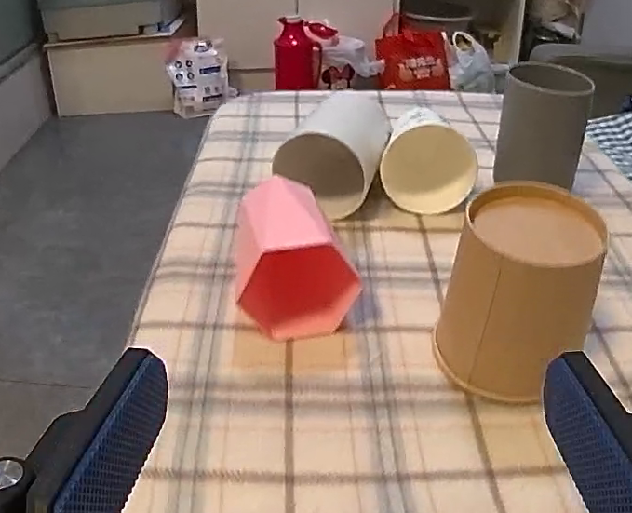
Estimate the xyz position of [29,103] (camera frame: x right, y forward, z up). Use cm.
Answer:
(-100.6, 176.0, 50.6)

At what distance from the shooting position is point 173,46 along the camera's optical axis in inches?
71.06

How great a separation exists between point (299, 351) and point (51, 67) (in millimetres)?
1939

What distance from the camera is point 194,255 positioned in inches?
15.33

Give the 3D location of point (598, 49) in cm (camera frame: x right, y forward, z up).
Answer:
(60.0, 105.4, 43.4)

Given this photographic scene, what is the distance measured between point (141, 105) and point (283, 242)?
1.824 m

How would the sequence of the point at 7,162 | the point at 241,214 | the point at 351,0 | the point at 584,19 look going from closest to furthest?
the point at 241,214, the point at 7,162, the point at 351,0, the point at 584,19

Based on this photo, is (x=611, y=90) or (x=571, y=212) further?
(x=611, y=90)

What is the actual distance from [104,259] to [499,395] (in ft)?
3.697

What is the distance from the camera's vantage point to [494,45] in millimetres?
2073

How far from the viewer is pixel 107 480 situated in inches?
3.38

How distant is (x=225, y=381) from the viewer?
29.9 centimetres

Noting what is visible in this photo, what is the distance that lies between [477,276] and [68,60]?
6.475 feet

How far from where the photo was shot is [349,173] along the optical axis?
1.367 ft

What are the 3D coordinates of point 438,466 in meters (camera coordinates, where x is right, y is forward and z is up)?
(0.056, 0.254, -0.101)

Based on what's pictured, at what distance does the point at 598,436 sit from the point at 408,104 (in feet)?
1.847

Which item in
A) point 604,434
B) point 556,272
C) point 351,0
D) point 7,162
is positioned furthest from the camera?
point 351,0

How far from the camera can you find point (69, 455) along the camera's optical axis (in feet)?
0.264

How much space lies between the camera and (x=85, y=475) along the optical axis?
7.8 centimetres

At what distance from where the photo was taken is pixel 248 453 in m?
0.262

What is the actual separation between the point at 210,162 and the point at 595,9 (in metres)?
2.024

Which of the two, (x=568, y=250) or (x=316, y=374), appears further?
(x=316, y=374)

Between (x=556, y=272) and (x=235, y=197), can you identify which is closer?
(x=556, y=272)
